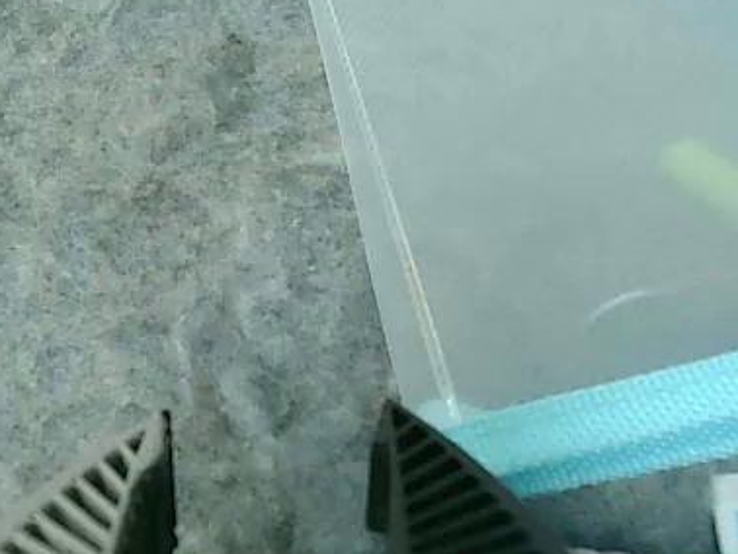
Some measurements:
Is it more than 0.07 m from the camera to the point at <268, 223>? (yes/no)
Yes
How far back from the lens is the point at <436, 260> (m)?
0.170
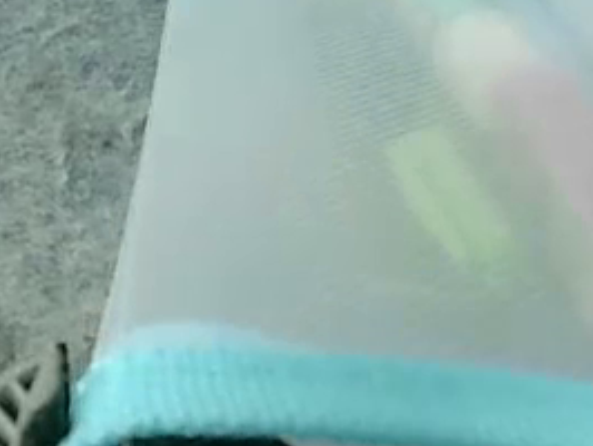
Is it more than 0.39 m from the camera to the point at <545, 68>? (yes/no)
No
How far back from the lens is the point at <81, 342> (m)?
0.195
